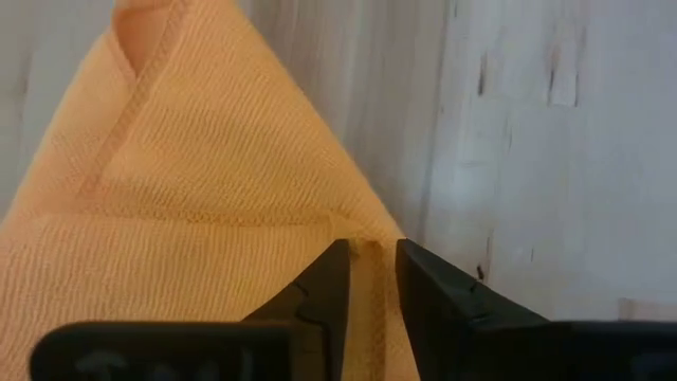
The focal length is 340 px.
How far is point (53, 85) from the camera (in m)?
0.14
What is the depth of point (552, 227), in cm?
12.9
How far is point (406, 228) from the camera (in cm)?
13.1
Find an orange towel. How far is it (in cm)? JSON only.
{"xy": [194, 189], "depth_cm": 12.1}
